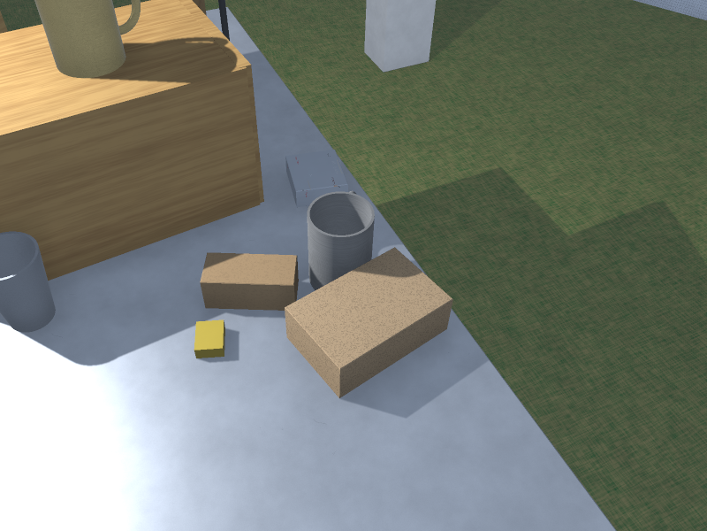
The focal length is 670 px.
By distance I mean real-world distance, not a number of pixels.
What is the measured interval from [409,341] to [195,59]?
1.346 ft

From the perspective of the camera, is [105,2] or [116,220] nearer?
[105,2]

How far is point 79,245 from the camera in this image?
31.95 inches

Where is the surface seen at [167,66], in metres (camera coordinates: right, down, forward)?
(-0.215, -0.229, 0.771)

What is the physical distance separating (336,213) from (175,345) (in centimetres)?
24.3

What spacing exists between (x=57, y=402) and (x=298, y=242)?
342 millimetres

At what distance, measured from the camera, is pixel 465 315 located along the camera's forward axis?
1.957 m

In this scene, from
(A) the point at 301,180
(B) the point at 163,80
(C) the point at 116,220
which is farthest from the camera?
(A) the point at 301,180

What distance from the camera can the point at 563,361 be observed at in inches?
72.99

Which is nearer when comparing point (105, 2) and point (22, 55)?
point (105, 2)

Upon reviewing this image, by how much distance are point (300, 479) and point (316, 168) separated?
1.465 feet

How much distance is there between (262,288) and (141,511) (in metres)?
0.266

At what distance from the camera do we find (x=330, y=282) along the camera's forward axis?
757 mm

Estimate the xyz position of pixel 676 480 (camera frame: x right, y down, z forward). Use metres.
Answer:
(0.784, 0.522, 1.621)

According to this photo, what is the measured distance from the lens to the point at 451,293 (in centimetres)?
201.5

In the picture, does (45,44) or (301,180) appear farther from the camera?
(301,180)

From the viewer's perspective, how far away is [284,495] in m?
0.643

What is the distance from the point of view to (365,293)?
0.747m

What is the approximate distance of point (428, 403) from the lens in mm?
717

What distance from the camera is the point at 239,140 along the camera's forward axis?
32.91 inches

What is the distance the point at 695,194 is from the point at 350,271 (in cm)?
201.4

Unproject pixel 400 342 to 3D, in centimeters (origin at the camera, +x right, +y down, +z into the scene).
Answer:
(5.2, 8.4, 72.9)

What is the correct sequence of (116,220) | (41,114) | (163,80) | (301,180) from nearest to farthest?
1. (41,114)
2. (163,80)
3. (116,220)
4. (301,180)
